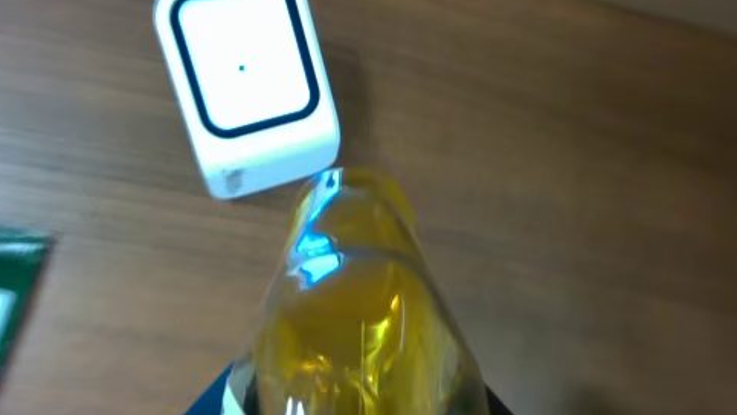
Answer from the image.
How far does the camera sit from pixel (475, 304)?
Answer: approx. 0.371m
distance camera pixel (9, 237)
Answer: approx. 0.310m
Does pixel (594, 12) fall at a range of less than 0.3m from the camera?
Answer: no
